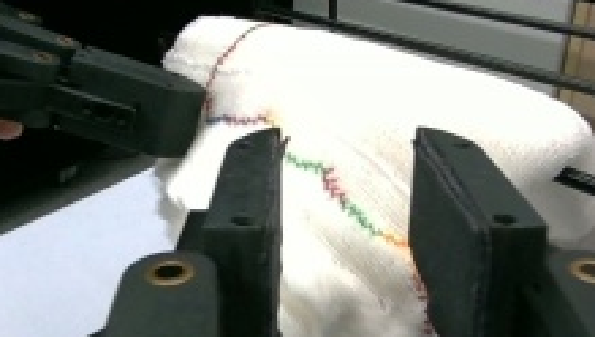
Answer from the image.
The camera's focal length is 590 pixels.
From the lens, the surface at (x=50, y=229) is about 0.557 meters away.
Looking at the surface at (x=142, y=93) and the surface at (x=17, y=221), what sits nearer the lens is the surface at (x=142, y=93).
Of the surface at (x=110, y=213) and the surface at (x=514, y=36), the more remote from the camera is the surface at (x=514, y=36).
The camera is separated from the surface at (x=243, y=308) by 0.077 meters.
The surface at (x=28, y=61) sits 0.161 meters from the camera.
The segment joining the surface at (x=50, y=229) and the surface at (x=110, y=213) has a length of 0.056 meters.
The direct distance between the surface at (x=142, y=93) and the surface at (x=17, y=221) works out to 1.649 meters.
